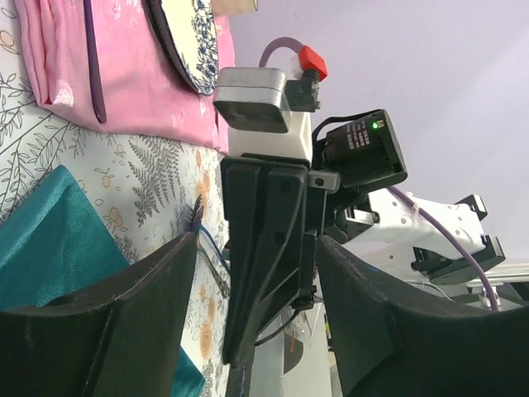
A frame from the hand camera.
- Fingertips: closer than 100 millimetres to the cloth @ (150, 101)?
A. Yes
B. No
- B.
